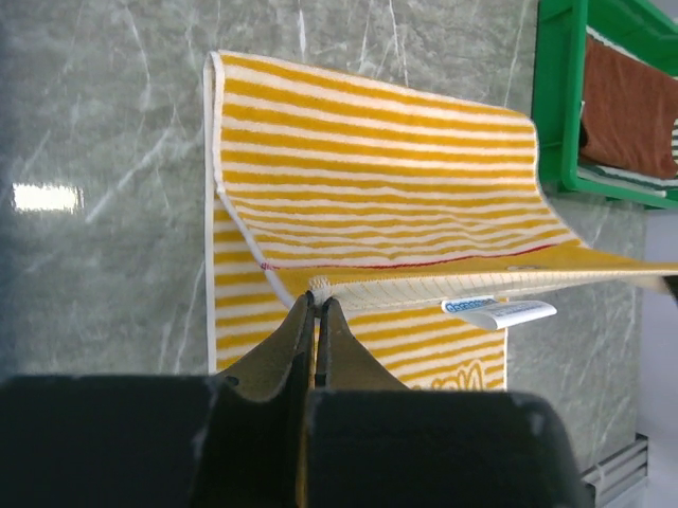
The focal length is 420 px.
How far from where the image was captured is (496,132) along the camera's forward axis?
0.439 metres

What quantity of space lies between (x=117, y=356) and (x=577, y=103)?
0.493 metres

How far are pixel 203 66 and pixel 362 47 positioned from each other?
0.145 m

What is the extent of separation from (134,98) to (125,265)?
0.110 m

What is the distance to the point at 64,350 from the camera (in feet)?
0.849

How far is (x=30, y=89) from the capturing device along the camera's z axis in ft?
0.795

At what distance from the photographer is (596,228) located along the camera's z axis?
59.6 cm

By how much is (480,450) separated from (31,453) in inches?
1.31

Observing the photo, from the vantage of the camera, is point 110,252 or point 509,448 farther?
point 110,252

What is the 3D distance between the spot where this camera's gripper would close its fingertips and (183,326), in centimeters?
18.4

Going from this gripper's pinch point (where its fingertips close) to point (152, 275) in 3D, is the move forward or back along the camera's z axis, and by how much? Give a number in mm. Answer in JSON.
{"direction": "forward", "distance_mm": 134}

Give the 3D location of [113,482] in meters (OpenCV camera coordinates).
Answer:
(-0.016, 0.016, 0.029)

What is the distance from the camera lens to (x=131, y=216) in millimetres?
275

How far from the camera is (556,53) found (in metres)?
0.466

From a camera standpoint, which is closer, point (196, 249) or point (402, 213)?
point (196, 249)

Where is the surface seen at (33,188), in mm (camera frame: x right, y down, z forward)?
(-182, -41, 246)

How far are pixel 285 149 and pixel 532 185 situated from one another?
30.3cm

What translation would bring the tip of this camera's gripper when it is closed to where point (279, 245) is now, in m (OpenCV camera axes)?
(-0.036, -0.026, 0.152)

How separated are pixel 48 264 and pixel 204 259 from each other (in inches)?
3.75

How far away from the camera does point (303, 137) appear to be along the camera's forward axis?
0.325 m

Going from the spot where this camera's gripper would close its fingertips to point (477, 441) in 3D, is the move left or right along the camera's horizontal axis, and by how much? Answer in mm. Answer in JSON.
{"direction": "right", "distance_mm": 16}

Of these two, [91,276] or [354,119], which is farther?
[354,119]

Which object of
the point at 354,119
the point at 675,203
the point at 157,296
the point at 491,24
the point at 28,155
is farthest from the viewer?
the point at 675,203

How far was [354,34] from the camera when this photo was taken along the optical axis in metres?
0.358

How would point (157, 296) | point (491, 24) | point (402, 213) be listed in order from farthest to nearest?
point (491, 24) → point (402, 213) → point (157, 296)

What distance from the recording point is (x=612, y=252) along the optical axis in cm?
62.5

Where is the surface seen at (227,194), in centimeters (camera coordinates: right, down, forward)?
(-8.1, -4.6, 30.3)
